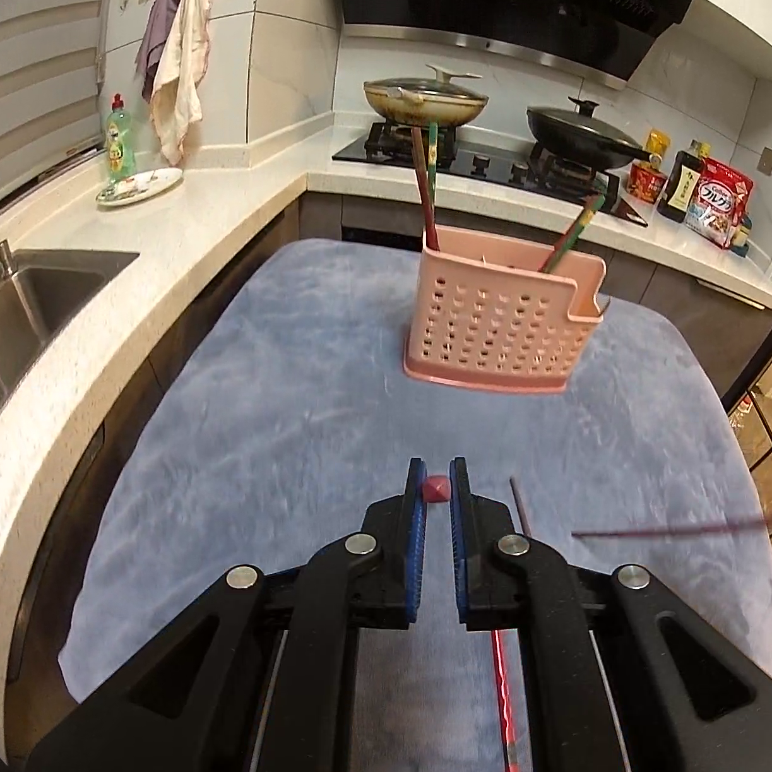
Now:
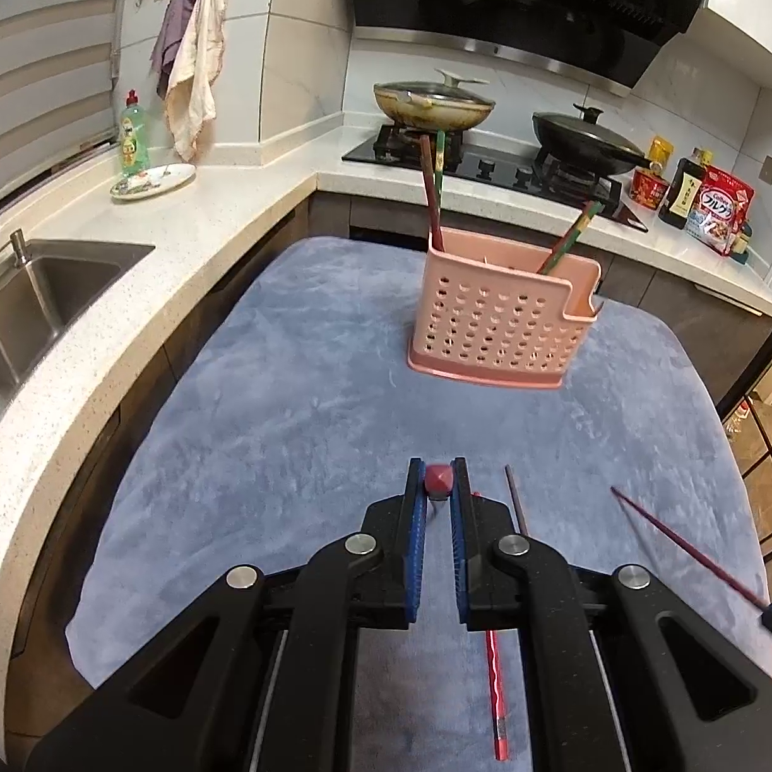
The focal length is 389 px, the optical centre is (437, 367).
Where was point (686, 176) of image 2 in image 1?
[684, 169]
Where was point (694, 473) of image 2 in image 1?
[705, 476]
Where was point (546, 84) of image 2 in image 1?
[540, 78]
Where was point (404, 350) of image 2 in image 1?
[400, 355]
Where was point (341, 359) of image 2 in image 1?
[333, 367]
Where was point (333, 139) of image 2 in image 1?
[324, 139]
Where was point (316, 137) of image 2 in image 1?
[306, 137]
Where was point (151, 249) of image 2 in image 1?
[135, 256]
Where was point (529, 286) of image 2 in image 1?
[531, 286]
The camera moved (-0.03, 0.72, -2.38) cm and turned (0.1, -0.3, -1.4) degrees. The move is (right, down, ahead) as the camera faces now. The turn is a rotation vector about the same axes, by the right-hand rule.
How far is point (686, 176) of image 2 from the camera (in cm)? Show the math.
Match in image 1: (684, 169)
Lens distortion: too large to triangulate
Estimated depth ~ 86.8 cm
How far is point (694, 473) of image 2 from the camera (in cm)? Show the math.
Match in image 1: (705, 476)
Lens distortion: too large to triangulate
Estimated depth ~ 39.4 cm
